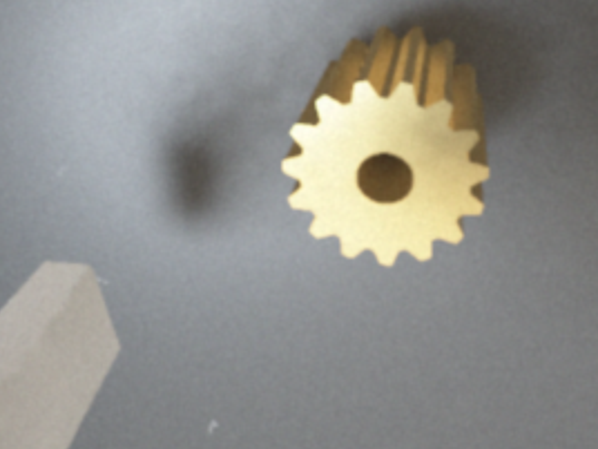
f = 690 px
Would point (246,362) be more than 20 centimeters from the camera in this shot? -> No
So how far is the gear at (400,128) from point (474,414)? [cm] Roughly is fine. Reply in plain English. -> I get 8 centimeters.
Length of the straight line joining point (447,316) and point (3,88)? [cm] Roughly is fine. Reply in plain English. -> Just about 9 centimeters.
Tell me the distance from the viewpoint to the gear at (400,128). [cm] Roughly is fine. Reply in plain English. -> That's 8 centimeters.
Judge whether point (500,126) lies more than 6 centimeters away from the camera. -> Yes
